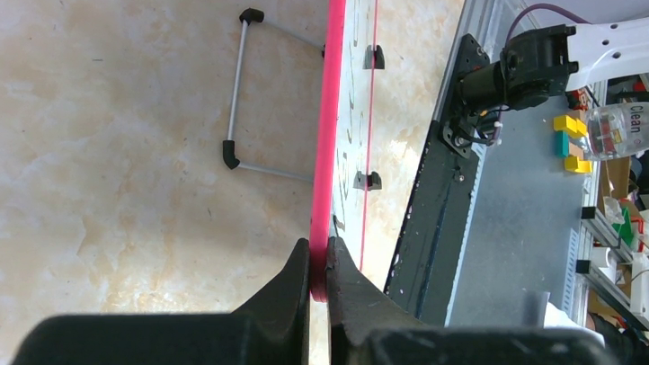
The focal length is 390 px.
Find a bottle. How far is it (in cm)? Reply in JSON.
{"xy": [630, 127], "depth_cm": 79.9}
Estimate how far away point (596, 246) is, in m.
0.88
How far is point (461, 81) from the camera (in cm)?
56.9
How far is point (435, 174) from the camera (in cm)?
53.4
